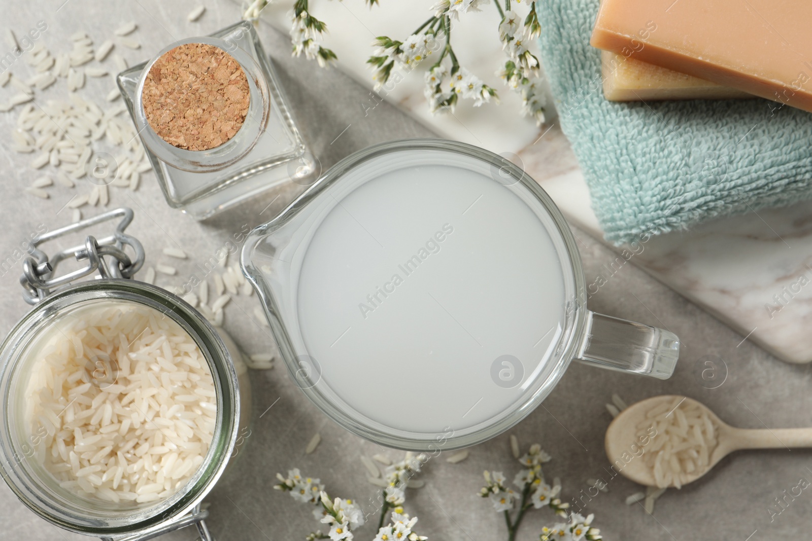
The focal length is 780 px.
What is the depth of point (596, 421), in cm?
32.2
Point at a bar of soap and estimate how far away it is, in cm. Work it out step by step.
Location: (656, 82)
Endpoints: (603, 72), (752, 97)
Span in pixels = √((752 - 603)² + (97 - 72)²) = 151 px
Real span ≈ 5.3 cm
Depth = focal length × real span / span in pixels = 780 × 5.3 / 151 = 27.4 cm
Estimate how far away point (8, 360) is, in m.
0.267
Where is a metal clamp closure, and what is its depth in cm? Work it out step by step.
Location: (88, 252)
Endpoints: (20, 280), (135, 238)
Span in pixels = √((135 - 20)² + (280 - 238)²) = 122 px
Real span ≈ 4.4 cm
Depth = focal length × real span / span in pixels = 780 × 4.4 / 122 = 28.1 cm
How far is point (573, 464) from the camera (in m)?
0.322
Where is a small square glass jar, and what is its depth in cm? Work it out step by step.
Location: (236, 155)
Endpoints: (199, 219), (256, 31)
Span in pixels = √((256 - 199)² + (219 - 31)²) = 196 px
Real span ≈ 7.7 cm
Depth = focal length × real span / span in pixels = 780 × 7.7 / 196 = 30.6 cm
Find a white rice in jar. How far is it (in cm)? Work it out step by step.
Location: (120, 403)
Endpoints: (87, 305), (154, 500)
Span in pixels = √((154 - 87)² + (500 - 305)²) = 206 px
Real span ≈ 7.2 cm
Depth = focal length × real span / span in pixels = 780 × 7.2 / 206 = 27.3 cm
